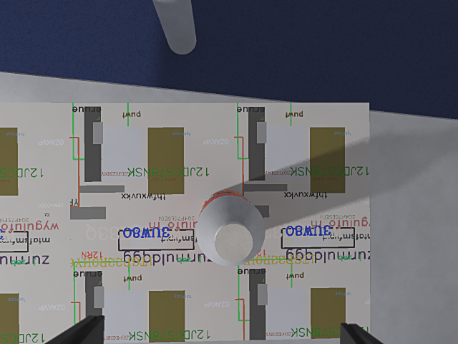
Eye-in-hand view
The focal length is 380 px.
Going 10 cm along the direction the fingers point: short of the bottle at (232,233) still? Yes
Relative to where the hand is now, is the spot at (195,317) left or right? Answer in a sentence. To reach the spot at (195,317), the hand has to go left.
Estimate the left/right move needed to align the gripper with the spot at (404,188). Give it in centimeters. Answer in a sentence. Laterally, the spot at (404,188) lies away from the gripper tips by 23.0 cm to the right.
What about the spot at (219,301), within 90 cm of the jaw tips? Yes
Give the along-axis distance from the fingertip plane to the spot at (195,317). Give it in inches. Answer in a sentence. Counting only the direction the gripper points, the spot at (195,317) is ahead of the jaw tips by 14.3 in.
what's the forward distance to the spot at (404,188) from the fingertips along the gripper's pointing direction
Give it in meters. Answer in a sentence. For the fingertips to be even with the spot at (404,188), the arm must advance 0.372 m.
